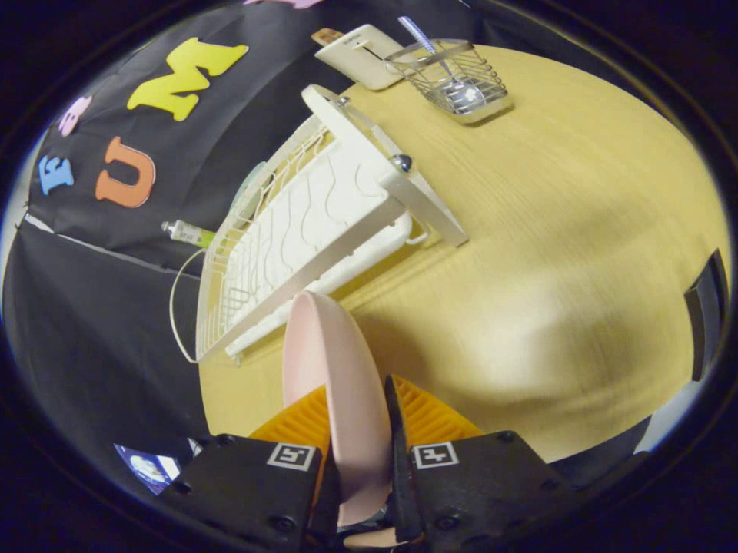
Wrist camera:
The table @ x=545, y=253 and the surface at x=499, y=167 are 8.8 centimetres apart.
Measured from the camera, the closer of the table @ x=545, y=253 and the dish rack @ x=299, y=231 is the table.
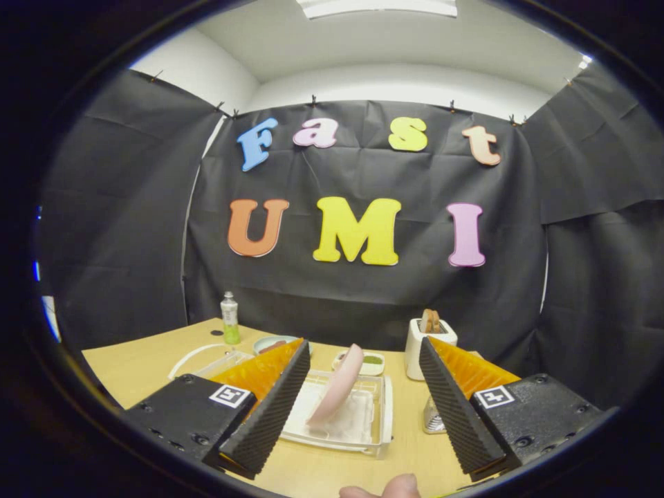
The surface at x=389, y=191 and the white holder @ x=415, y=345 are 65.9 centimetres apart.
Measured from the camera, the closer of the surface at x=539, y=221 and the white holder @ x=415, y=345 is the white holder @ x=415, y=345.
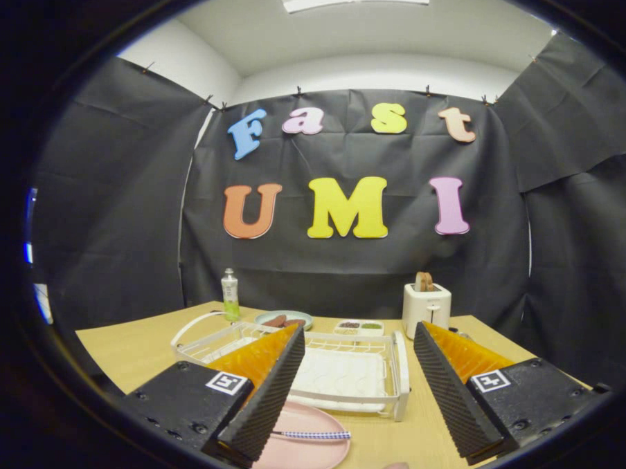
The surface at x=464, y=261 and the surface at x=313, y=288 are 66.6 centimetres apart.
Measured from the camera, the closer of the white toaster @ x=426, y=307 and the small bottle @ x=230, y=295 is the white toaster.
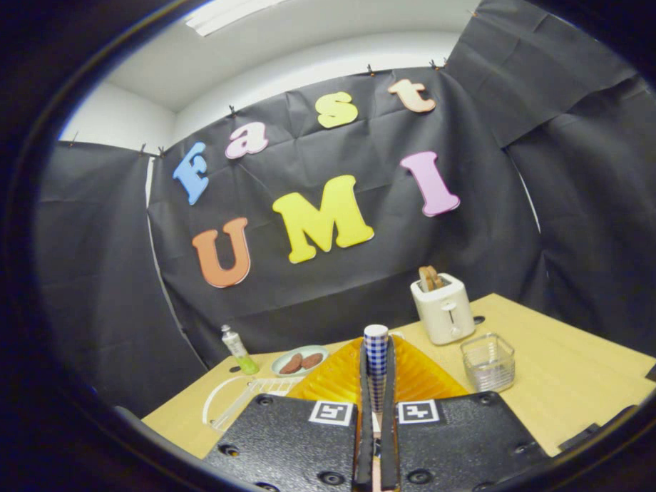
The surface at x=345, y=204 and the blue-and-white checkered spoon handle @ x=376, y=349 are 78.7 centimetres apart.
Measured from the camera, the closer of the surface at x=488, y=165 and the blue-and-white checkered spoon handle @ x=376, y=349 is the blue-and-white checkered spoon handle @ x=376, y=349.
